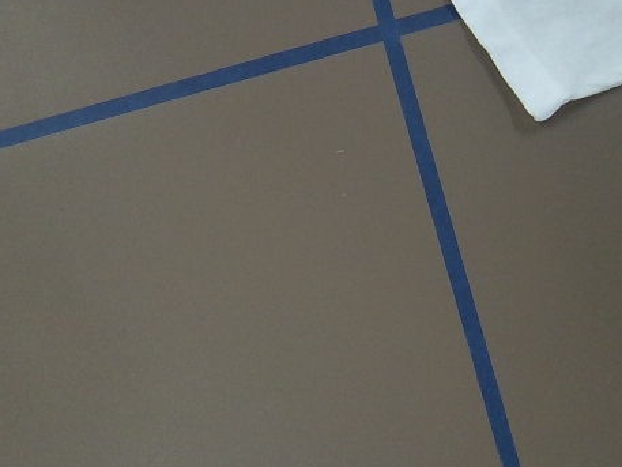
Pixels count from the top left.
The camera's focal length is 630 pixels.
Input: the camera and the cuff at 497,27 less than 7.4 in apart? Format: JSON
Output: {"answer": false}
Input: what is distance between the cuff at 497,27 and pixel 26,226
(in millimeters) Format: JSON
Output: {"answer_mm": 295}
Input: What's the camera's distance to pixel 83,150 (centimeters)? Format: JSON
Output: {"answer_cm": 37.3}
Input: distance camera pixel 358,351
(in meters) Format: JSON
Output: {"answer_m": 0.362}
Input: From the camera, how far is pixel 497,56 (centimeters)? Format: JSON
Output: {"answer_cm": 35.3}
